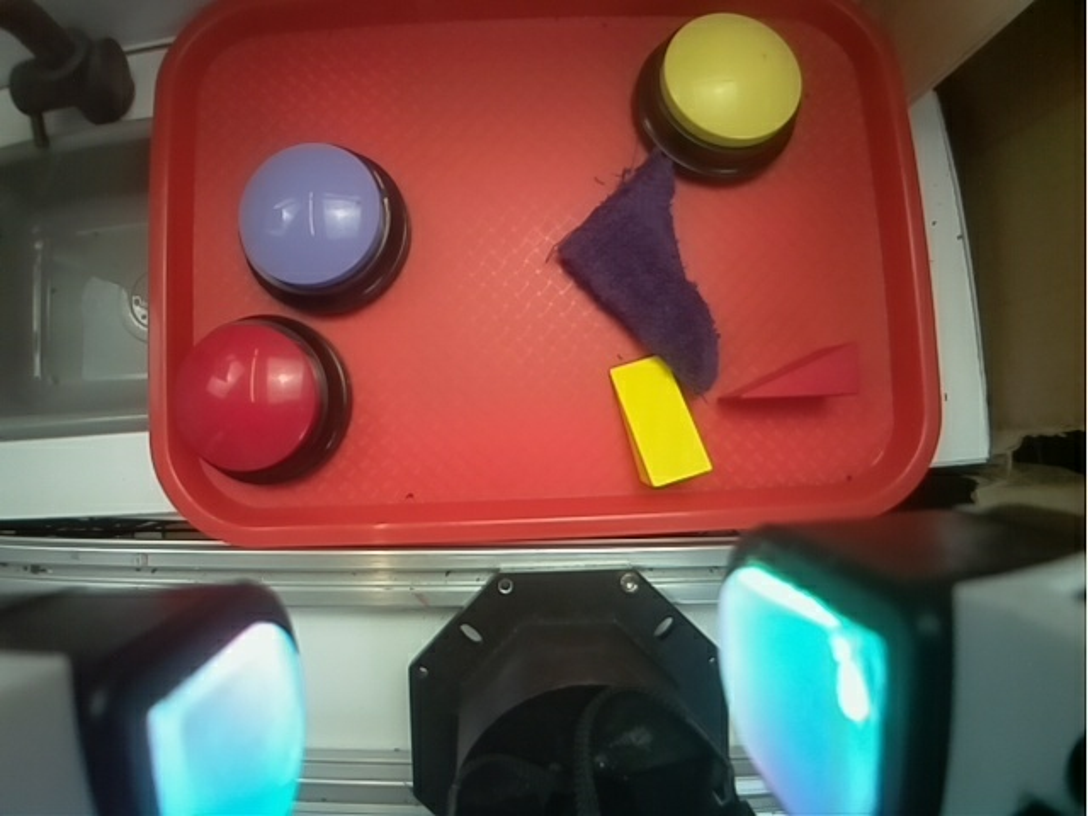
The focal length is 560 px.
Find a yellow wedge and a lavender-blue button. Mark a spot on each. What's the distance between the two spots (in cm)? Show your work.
Yellow wedge: pixel (657, 420), depth ≈ 27.6 cm
Lavender-blue button: pixel (318, 216), depth ≈ 25.7 cm
Offset in the image plane ≈ 18.7 cm
Depth offset = 27.6 - 25.7 = 1.9 cm
Total distance = √(offset in the image plane² + depth offset²) = √(18.7² + 1.9²) = 18.8 cm
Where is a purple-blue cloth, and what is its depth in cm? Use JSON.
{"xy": [648, 272], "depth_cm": 27.6}
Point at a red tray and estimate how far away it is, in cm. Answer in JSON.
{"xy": [509, 493], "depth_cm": 28.6}
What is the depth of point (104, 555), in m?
0.290
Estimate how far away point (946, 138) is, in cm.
30.8
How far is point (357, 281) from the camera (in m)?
0.271
